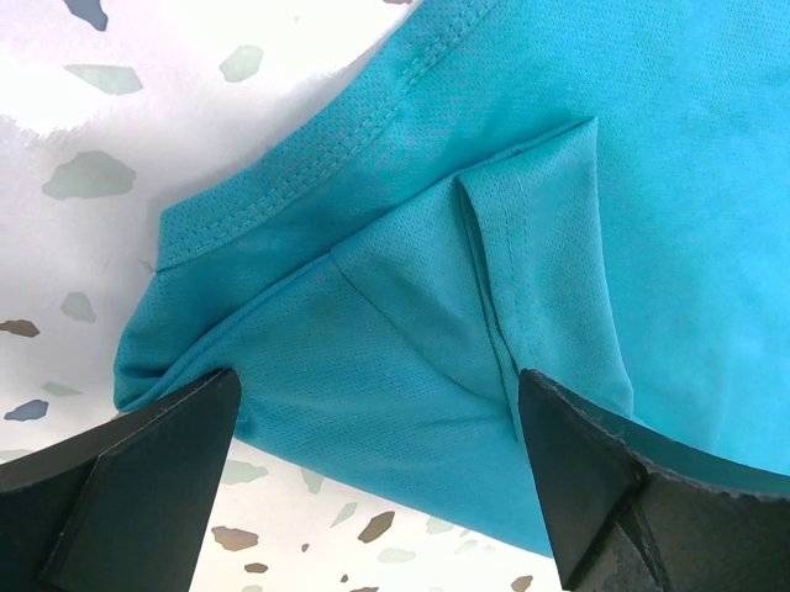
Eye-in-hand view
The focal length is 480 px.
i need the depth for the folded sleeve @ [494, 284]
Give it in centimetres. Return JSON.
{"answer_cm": 16.1}
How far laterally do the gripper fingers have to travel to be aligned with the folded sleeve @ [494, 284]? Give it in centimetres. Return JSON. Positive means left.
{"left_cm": -3.9}
